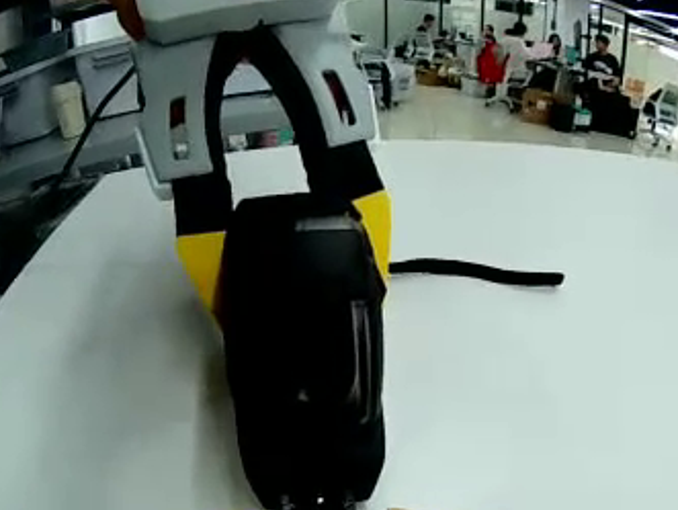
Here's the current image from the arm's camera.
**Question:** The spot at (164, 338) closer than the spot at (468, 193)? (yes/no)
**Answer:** Yes

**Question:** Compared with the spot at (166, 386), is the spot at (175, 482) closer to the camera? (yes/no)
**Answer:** Yes

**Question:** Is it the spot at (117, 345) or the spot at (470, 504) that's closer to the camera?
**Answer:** The spot at (470, 504) is closest.

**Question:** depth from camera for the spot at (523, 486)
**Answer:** Depth: 13.2 cm.

